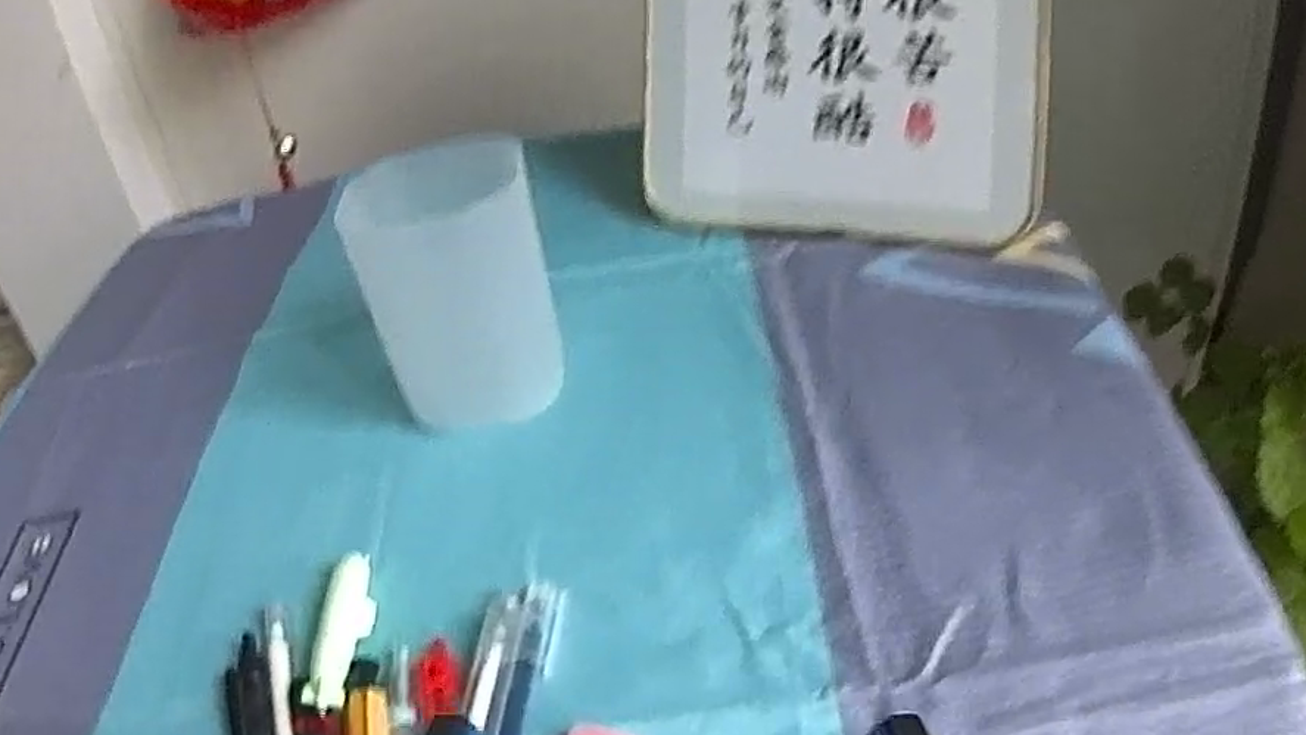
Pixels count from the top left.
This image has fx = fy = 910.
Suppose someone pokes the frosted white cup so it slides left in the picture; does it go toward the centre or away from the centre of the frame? away from the centre
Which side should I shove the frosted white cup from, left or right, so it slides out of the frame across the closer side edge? right
